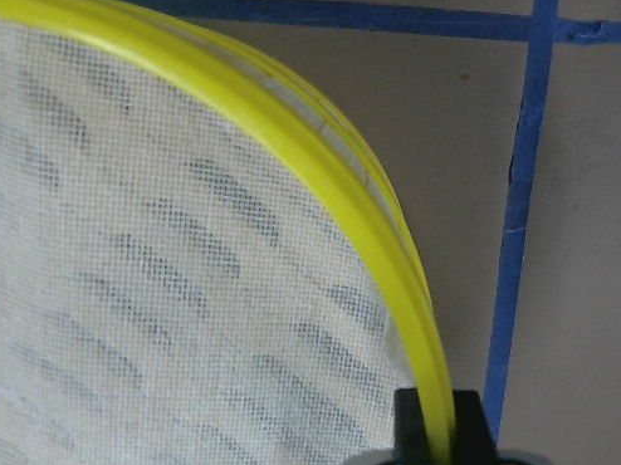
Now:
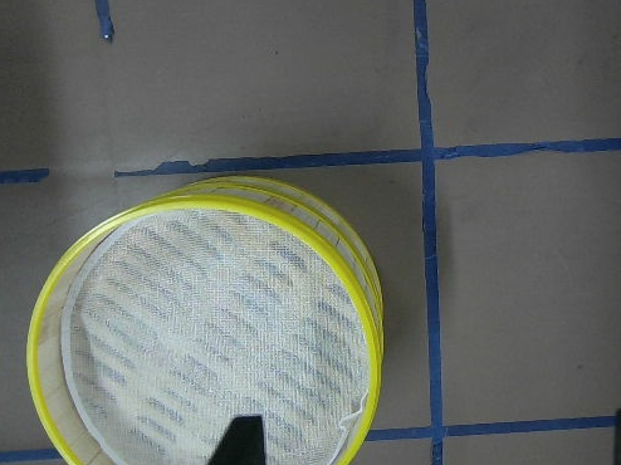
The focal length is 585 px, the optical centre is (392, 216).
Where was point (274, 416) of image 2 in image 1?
out of view
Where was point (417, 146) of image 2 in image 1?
[526, 11]
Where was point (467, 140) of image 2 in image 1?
out of view
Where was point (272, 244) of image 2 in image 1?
[201, 173]
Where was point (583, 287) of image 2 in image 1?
out of view
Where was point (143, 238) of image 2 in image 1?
out of view
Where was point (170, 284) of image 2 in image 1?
out of view
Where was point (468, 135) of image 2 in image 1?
out of view
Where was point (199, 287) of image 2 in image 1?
[15, 258]
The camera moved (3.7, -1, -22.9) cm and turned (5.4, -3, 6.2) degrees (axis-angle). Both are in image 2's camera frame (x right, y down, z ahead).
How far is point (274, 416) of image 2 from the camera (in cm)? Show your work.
In image 1: out of view, so can't triangulate
Depth by eye ≈ 40.1 cm
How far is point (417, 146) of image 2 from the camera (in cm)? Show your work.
In image 1: (526, 11)
Lens distortion: small
Without the rotation = (526, 11) rotated by (-5.4, 3, -6.2) degrees = (534, 54)
Shift in x = 534 - 417 = 117 px
Pixels from centre = 534 - 392 = 142 px
Depth = (focal length · move right - pixels from centre · move ahead) / shift = (585 · 3.7 - 142 · (-22.9)) / 117 = (2164.5 - (-3251.8)) / 117 = 5416.3 / 117 = 46.3 cm
